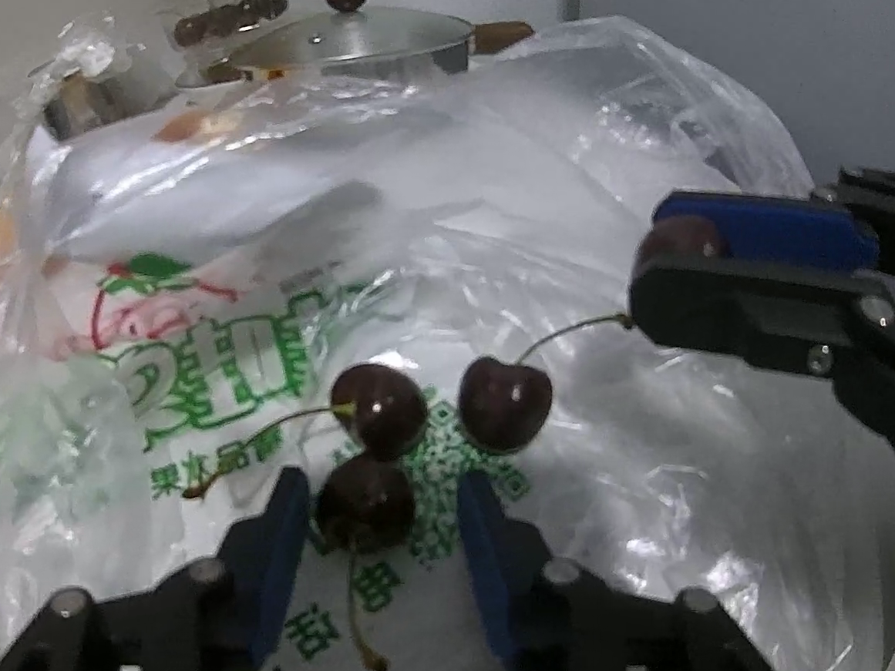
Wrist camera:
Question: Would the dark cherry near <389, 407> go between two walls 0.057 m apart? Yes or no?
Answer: Yes.

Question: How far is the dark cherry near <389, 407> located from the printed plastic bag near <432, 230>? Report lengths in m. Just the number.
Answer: 0.064

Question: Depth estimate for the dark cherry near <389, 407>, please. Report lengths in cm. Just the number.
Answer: 12.8

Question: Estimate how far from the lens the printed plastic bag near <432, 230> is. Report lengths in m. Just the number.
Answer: 0.154

